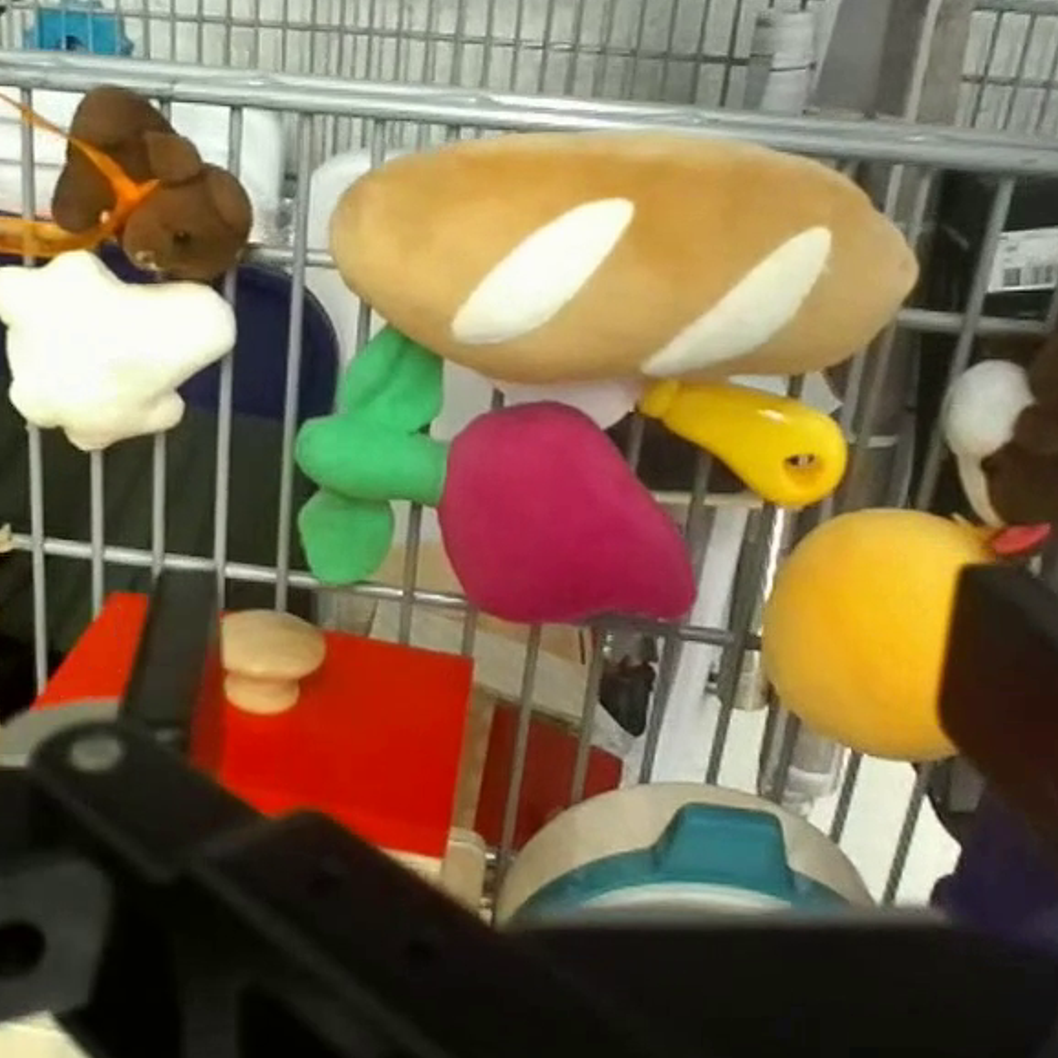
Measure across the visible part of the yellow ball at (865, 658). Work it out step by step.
Physical span ~ 6.3 cm
Edge pixels: (847, 747), (896, 508)
Span in the image = sqrt((896 - 847)**2 + (747 - 508)**2) = 244 px
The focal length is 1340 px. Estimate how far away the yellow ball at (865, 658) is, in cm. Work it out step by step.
Depth = focal length * physical span / span in the image = 1340 * 6.3 / 244 = 34.6 cm
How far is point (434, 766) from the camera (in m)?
0.36
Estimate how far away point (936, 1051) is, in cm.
8.4
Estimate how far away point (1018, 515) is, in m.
0.33
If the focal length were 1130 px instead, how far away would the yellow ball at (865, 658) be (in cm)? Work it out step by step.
Depth = focal length * physical span / span in the image = 1130 * 6.3 / 244 = 29.2 cm
